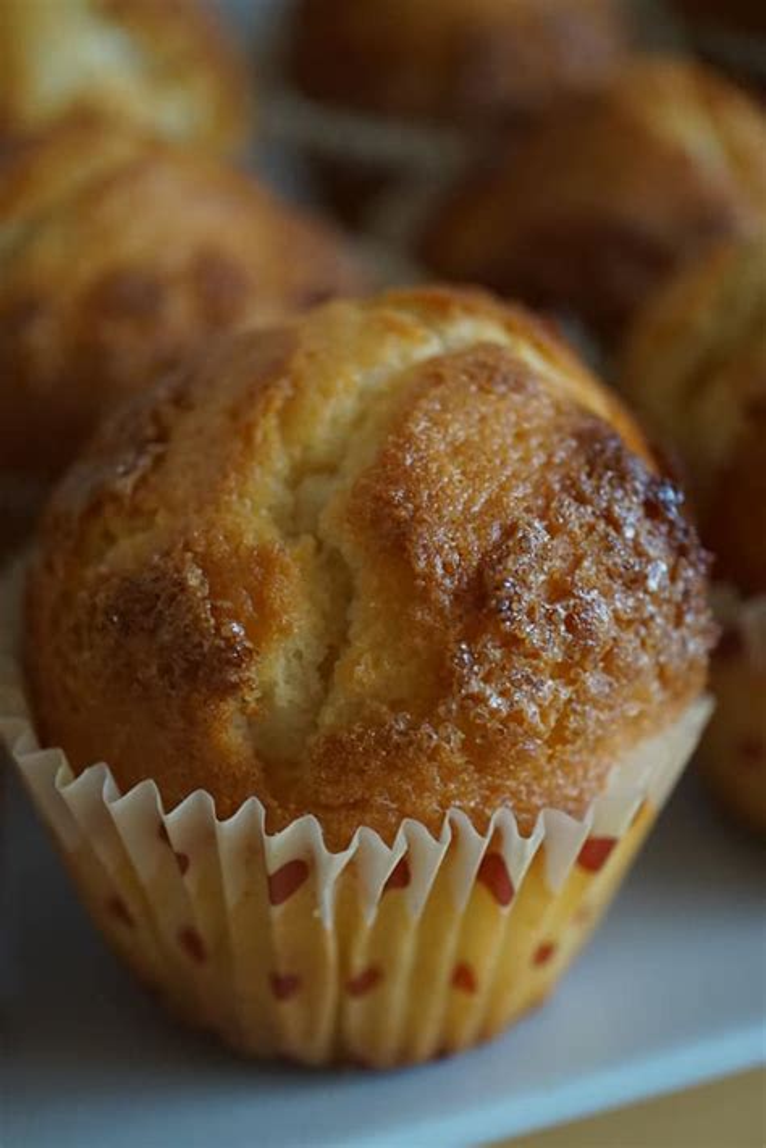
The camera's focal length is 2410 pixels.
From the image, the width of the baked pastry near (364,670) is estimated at 6.3 cm.
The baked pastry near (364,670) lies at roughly 21.8 cm from the camera.
